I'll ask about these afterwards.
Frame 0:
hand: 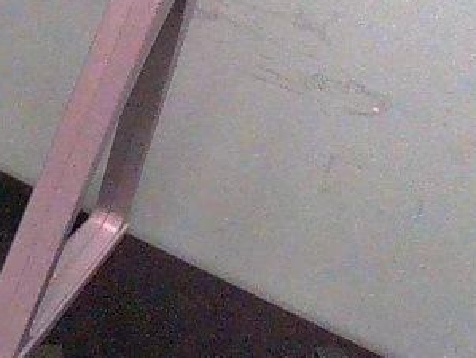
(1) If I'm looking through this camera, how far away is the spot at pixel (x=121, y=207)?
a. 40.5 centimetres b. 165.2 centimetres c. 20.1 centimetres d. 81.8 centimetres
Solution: a
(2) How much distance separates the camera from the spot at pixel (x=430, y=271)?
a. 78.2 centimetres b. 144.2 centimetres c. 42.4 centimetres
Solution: c
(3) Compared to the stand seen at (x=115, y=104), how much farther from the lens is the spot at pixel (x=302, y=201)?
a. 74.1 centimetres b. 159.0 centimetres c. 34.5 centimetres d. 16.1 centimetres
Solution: d
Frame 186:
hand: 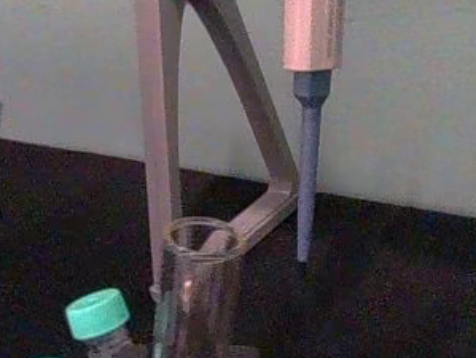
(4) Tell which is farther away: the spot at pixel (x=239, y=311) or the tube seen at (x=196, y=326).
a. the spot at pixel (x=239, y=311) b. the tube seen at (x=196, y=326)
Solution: a
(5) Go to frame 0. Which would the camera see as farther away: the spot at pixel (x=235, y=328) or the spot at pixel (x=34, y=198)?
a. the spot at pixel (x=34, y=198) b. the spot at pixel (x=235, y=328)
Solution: b
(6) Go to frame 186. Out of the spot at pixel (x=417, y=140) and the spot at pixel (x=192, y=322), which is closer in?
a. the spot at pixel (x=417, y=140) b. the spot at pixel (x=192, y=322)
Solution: b
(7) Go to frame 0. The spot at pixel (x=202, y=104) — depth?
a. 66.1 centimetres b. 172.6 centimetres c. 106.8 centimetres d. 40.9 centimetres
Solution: d
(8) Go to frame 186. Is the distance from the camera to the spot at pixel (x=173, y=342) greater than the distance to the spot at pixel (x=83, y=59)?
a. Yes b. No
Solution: b
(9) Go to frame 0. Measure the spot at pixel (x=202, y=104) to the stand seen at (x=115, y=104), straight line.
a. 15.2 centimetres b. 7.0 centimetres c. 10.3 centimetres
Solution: a
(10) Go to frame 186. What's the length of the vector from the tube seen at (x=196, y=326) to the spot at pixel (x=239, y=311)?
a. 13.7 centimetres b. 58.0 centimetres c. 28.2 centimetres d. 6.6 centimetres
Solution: c
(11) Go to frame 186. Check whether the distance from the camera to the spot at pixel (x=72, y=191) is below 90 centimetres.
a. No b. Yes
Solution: b
